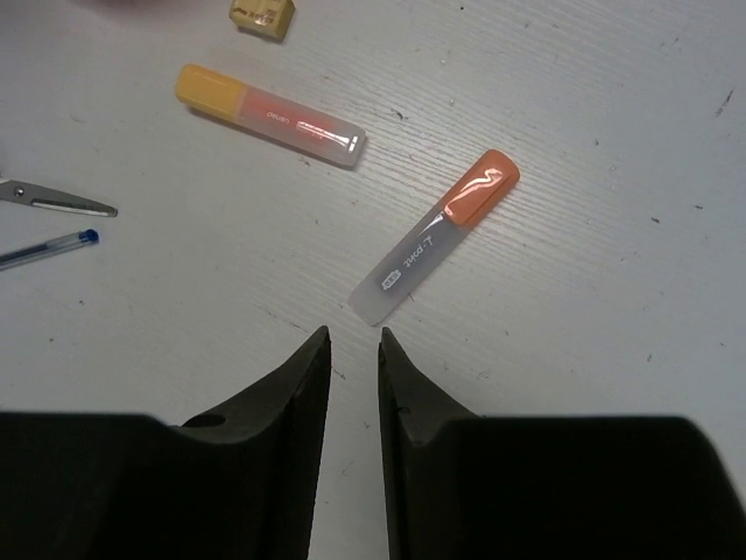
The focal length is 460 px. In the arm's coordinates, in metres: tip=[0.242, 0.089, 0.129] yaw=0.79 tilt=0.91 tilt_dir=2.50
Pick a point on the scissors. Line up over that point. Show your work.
Scissors: pixel (14, 191)
Going straight down, the gripper lands at: (397, 319)
Gap right in the picture ≈ -0.260 m
Gap up in the picture ≈ 0.079 m
Picture right, in the arm's axes = (cos(yaw), sin(yaw)) = (cos(0.79), sin(0.79)) = (0.704, 0.710)
Picture up, in the arm's axes = (-sin(yaw), cos(yaw)) = (-0.710, 0.704)
Move = gap right * picture right + gap up * picture up = -0.260 * (0.704, 0.710) + 0.079 * (-0.710, 0.704) = (-0.239, -0.129) m
Goal = tip + move = (0.242, 0.089) + (-0.239, -0.129) = (0.003, -0.040) m
Length of the move = sqrt((-0.239)^2 + (-0.129)^2) = 0.272 m
Already lined up (within 0.02 m)? 0.272 >= 0.02, so no
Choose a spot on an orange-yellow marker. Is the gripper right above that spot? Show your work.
Orange-yellow marker: pixel (493, 175)
Going straight down, the gripper lands at: (397, 319)
Gap right in the picture ≈ 0.052 m
Gap up in the picture ≈ 0.077 m
Picture right, in the arm's axes = (cos(yaw), sin(yaw)) = (cos(0.79), sin(0.79)) = (0.704, 0.710)
Picture up, in the arm's axes = (-sin(yaw), cos(yaw)) = (-0.710, 0.704)
Move = gap right * picture right + gap up * picture up = 0.052 * (0.704, 0.710) + 0.077 * (-0.710, 0.704) = (-0.018, 0.091) m
Goal = tip + move = (0.242, 0.089) + (-0.018, 0.091) = (0.224, 0.180) m
Length of the move = sqrt((-0.018)^2 + 0.091^2) = 0.093 m
Lined up (within 0.02 m)? 0.093 >= 0.02, so no
